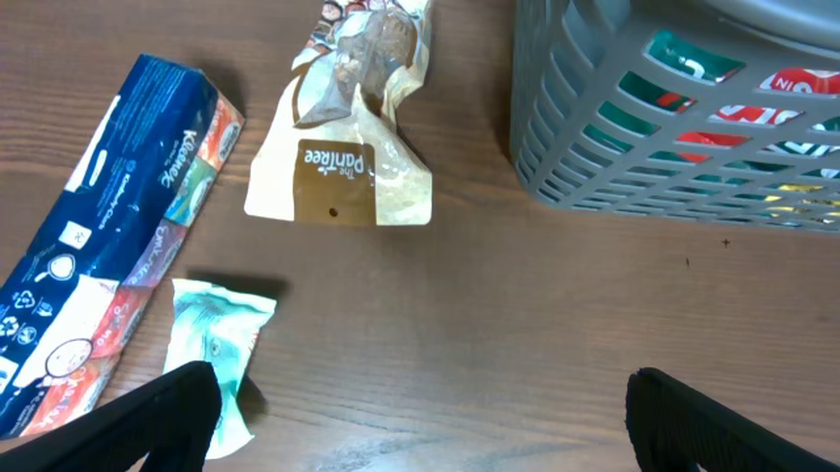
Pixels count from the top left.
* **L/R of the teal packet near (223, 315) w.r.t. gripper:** Left.
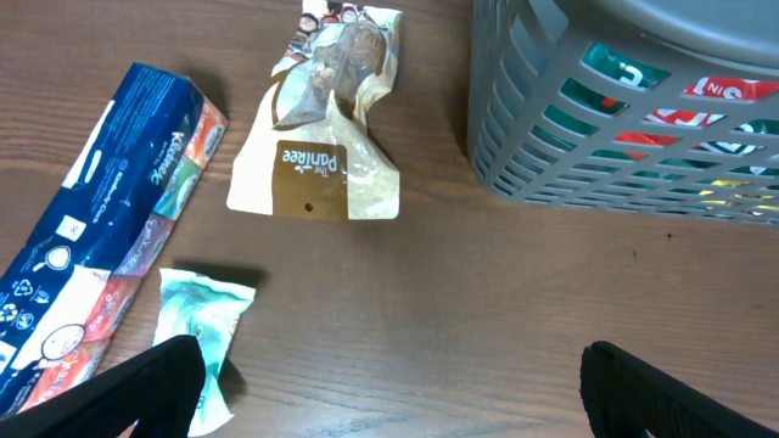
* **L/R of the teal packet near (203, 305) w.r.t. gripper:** Left.
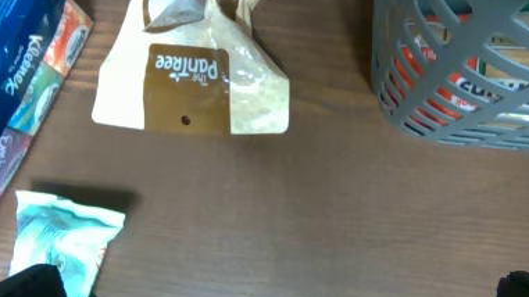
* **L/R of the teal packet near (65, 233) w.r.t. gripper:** Left.
